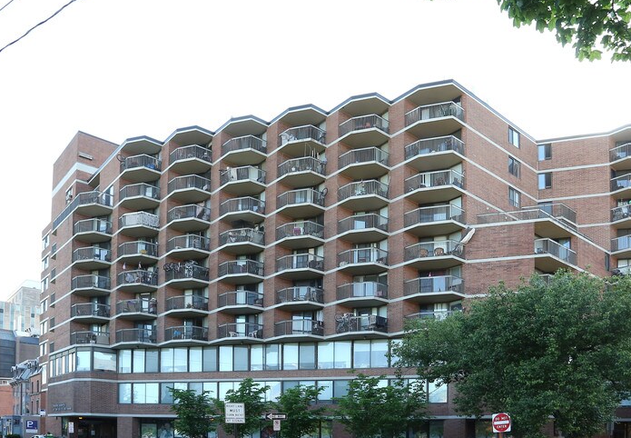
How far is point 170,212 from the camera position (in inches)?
2288

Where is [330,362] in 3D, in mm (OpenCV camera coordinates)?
(1020, 9419, 48713)

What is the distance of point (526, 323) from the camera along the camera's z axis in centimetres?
2806

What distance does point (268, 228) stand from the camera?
5318 centimetres

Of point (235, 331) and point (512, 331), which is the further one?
point (235, 331)

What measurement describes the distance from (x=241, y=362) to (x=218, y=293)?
17.3ft

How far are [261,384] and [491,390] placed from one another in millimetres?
24430

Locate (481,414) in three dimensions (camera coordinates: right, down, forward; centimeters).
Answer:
(772, 911, 3383)

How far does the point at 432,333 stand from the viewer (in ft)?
117

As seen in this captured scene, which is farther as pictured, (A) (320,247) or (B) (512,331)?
(A) (320,247)

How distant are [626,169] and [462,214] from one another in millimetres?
19459

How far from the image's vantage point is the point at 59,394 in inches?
2432

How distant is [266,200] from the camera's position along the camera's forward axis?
54.4 m

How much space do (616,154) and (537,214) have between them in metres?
17.1

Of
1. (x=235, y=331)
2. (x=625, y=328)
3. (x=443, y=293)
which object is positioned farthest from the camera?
(x=235, y=331)

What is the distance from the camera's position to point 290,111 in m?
52.6

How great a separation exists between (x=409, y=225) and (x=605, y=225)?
1864 cm

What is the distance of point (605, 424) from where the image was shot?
3165cm

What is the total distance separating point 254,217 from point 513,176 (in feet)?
61.3

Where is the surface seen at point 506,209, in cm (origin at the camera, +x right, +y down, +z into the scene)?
(1283, -65, 4925)

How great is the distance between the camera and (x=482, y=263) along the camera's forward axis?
142ft

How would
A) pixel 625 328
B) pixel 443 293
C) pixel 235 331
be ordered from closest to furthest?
pixel 625 328, pixel 443 293, pixel 235 331

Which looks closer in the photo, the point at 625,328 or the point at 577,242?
the point at 625,328
